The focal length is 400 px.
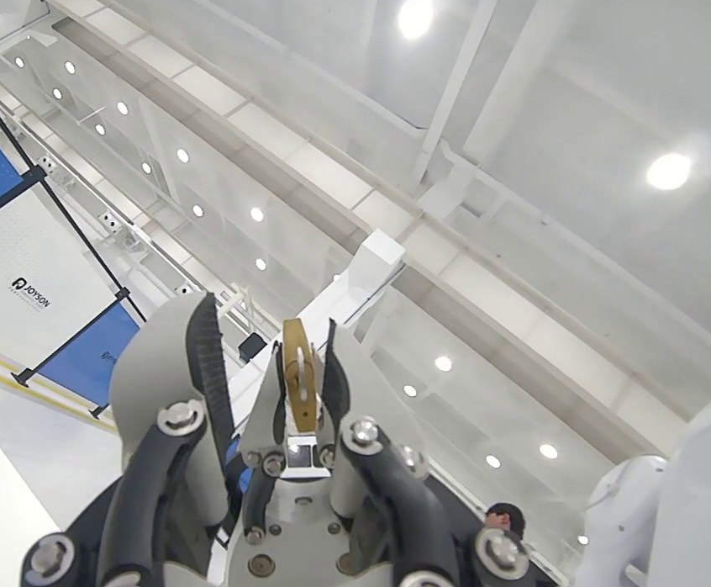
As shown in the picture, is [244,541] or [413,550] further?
[244,541]

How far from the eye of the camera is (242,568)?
9.9cm

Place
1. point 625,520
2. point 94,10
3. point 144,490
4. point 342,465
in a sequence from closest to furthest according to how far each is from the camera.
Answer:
point 144,490, point 342,465, point 625,520, point 94,10

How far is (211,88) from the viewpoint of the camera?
5.929 metres

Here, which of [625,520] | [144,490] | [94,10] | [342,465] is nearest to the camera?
[144,490]

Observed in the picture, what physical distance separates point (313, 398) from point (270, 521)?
47 mm

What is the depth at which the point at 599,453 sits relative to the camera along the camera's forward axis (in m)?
5.265

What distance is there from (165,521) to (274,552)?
44 millimetres

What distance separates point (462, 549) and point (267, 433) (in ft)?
0.225

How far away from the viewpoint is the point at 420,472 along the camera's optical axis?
0.090 m

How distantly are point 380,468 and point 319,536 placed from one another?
0.040 meters

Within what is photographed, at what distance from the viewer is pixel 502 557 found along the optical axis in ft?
0.261

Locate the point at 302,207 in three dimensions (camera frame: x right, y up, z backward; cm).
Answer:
(-77.3, 125.6, -599.1)

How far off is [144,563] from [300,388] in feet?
0.289

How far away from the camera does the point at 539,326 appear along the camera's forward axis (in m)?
5.169

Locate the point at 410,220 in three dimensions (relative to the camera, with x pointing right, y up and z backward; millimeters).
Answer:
(698, 932, -5493)

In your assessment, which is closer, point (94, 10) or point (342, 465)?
point (342, 465)

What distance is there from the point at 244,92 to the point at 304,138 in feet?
3.913

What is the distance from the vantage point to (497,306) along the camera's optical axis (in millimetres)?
5215

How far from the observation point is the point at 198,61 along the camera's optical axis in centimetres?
607.2

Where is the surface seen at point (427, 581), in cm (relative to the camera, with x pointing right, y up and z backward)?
(1.3, -4.9, -6.6)

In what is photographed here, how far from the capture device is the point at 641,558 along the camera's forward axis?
0.398 meters
